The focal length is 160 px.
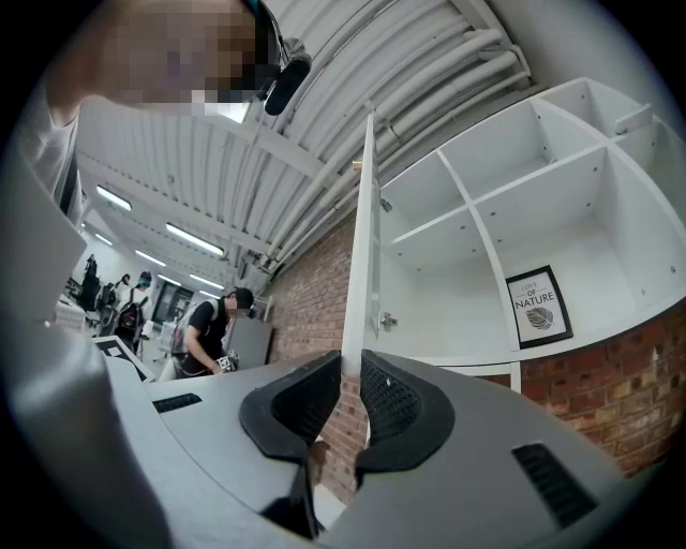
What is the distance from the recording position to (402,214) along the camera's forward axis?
2.263 feet

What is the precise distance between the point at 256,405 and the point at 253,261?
3.607 metres

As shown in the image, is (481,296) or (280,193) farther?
(280,193)

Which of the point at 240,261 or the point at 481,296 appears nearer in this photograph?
the point at 481,296

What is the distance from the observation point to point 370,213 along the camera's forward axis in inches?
5.76

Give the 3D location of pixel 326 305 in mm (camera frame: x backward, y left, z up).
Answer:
(-1244, 170, -259)

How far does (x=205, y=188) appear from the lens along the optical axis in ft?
5.647

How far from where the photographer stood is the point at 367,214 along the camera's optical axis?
144mm

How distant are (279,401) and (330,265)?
1389mm

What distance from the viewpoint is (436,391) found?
0.191 ft

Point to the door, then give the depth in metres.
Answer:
(363, 269), 0.131 metres

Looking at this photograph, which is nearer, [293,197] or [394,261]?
[394,261]

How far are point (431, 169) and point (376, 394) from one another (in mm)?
680

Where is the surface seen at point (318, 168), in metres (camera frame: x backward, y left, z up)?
(-1.415, 0.286, 1.008)

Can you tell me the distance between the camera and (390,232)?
55.7cm

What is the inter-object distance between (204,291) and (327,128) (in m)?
5.741

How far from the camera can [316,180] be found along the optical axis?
1241 mm

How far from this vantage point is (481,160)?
1.353 ft
